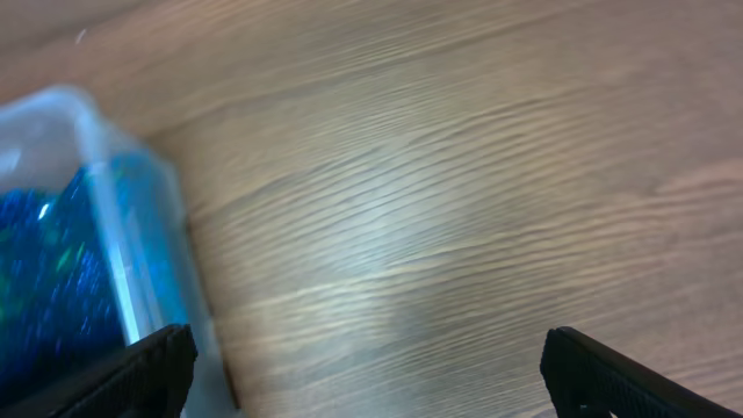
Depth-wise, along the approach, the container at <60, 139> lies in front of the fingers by 239 millimetres.
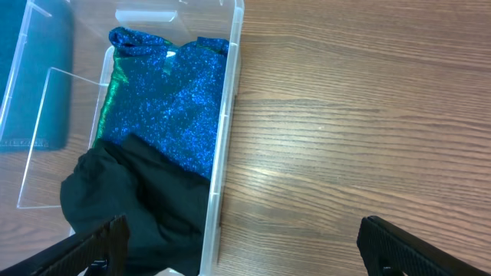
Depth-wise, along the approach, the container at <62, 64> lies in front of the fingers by 312 millimetres.
